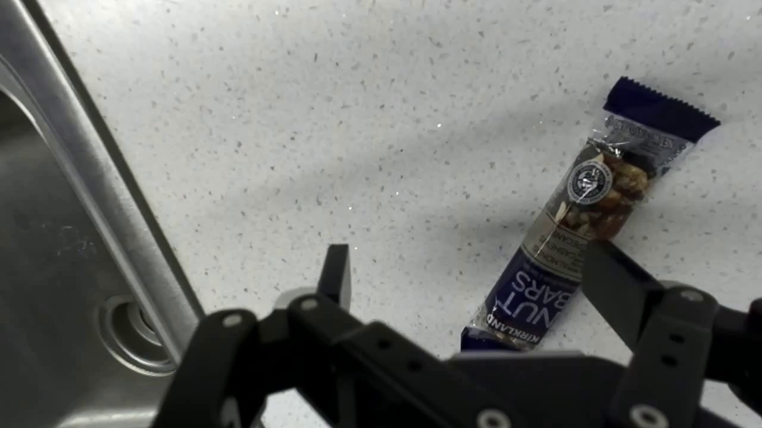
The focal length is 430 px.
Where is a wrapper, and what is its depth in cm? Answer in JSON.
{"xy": [649, 128], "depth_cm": 18.6}
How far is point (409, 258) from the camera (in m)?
0.24
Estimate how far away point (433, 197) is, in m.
0.23
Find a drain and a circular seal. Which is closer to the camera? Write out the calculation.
Drain: pixel (125, 329), depth ≈ 53.0 cm
Circular seal: pixel (588, 185), depth ≈ 19.3 cm
Compare the depths: 19.3 < 53.0
Answer: circular seal
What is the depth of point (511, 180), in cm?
21.7
